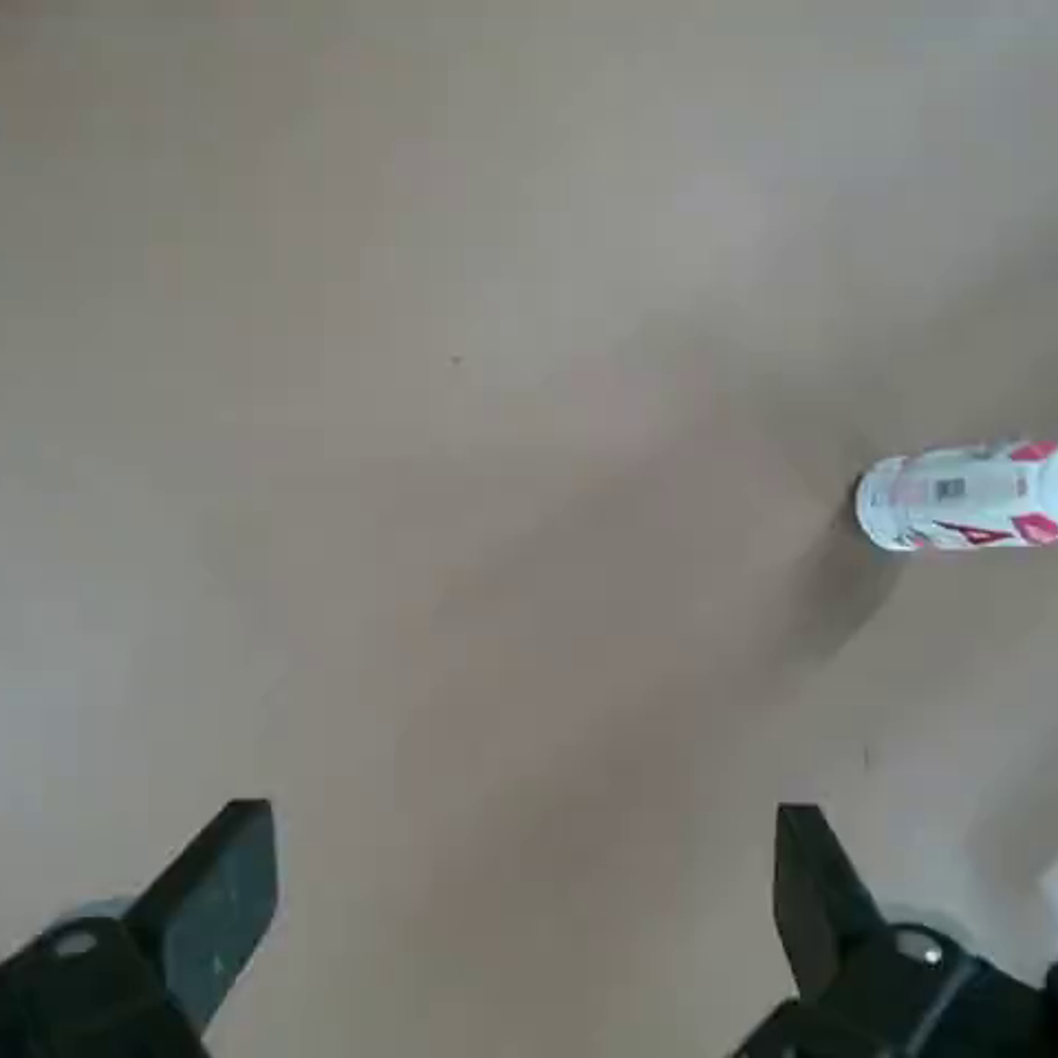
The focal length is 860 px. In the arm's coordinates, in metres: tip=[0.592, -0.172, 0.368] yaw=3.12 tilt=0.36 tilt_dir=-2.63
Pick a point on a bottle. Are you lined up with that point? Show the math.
Bottle: pixel (990, 497)
Where the gripper would land: (379, 656)
Error right in the image ≈ 0.334 m
Error up in the image ≈ 0.092 m
Image right, in the arm's axes = (cos(yaw), sin(yaw)) = (cos(3.12), sin(3.12)) = (-1.000, 0.022)
Image up, in the arm's axes = (-sin(yaw), cos(yaw)) = (-0.022, -1.000)
Move = error right × image right + error up × image up = 0.334 × (-1.000, 0.022) + 0.092 × (-0.022, -1.000) = (-0.336, -0.085) m
Goal = tip + move = (0.592, -0.172) + (-0.336, -0.085) = (0.256, -0.257) m
Length of the move = √((-0.336)² + (-0.085)²) = 0.347 m
Lined up (within 0.02 m)? 0.347 ≥ 0.02, so no
